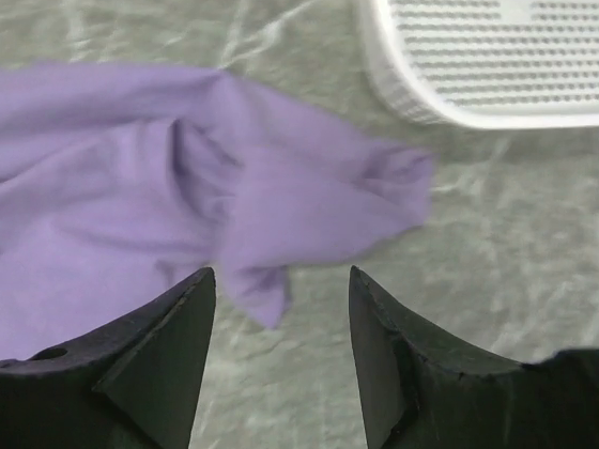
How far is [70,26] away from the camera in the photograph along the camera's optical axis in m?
0.290

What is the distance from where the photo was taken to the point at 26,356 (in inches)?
10.55

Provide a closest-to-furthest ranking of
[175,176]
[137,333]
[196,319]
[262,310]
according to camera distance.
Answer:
[137,333] → [196,319] → [175,176] → [262,310]

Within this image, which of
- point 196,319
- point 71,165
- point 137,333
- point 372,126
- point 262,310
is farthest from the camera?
point 372,126

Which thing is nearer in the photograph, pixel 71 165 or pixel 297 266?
pixel 71 165

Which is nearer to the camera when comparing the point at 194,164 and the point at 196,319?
the point at 196,319

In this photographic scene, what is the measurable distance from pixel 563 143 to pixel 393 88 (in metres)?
0.201

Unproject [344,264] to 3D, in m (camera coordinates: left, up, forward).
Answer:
(-0.036, -0.032, 0.337)

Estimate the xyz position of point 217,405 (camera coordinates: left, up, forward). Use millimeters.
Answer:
(61, -135, 311)

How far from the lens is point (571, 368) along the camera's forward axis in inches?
1.33

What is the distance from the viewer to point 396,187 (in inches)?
13.46

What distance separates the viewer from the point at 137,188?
0.902 ft

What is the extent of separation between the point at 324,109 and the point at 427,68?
0.097 meters

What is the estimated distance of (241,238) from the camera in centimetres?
28.9

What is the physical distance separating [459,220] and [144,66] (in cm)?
27.4

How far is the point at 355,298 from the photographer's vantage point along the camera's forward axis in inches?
5.13

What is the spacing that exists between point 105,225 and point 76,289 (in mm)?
46

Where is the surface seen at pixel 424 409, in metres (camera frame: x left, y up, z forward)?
(-0.018, -0.027, 0.060)

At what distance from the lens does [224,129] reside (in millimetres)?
303

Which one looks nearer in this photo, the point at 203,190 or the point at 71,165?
the point at 71,165

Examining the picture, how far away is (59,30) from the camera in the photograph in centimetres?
28.8

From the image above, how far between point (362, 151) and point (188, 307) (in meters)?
0.252

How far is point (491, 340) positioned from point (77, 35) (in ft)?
1.341
